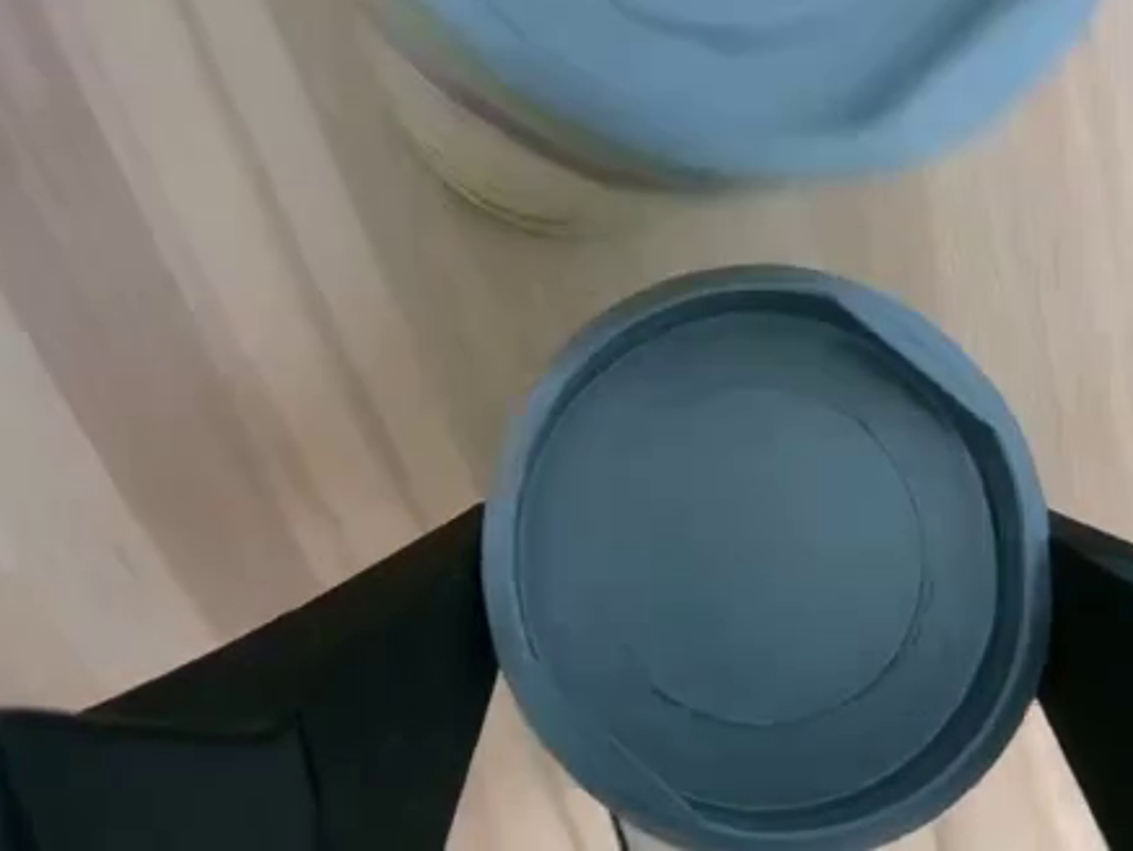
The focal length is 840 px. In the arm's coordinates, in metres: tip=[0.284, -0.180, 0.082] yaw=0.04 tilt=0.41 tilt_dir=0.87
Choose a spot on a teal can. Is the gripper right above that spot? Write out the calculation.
Teal can: at (768, 553)
Spot straight below the gripper: (768, 532)
Offset right in the picture ≈ -0.005 m
Offset up in the picture ≈ 0.001 m
Picture right, in the arm's axes = (cos(yaw), sin(yaw)) = (cos(0.04), sin(0.04)) = (0.999, 0.040)
Picture up, in the arm's axes = (-sin(yaw), cos(yaw)) = (-0.040, 0.999)
Move = offset right × picture right + offset up × picture up = -0.005 × (0.999, 0.040) + 0.001 × (-0.040, 0.999) = (-0.005, 0.001) m
Target = tip + move = (0.284, -0.180) + (-0.005, 0.001) = (0.279, -0.179) m
Length of the move = √((-0.005)² + 0.001²) = 0.005 m
Lined up (within 0.02 m)? 0.005 < 0.02, so yes
